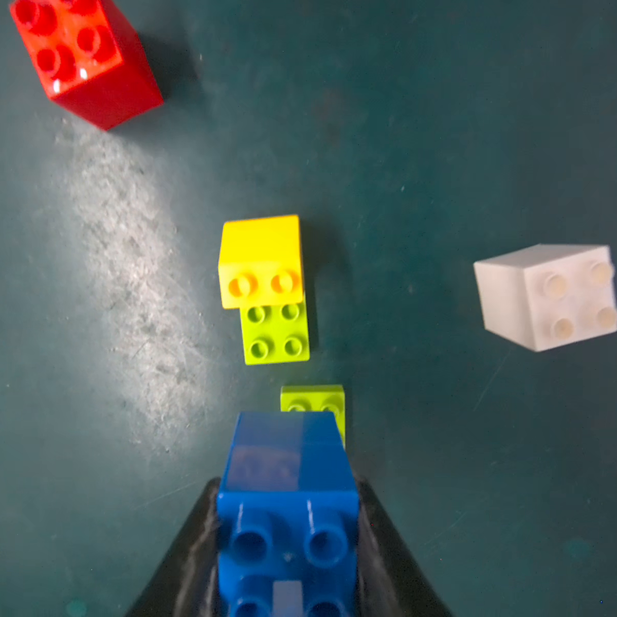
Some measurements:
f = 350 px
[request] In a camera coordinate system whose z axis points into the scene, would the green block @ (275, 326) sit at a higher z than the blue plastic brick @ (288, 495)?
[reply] yes
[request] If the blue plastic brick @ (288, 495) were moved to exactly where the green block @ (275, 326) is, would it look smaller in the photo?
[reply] yes
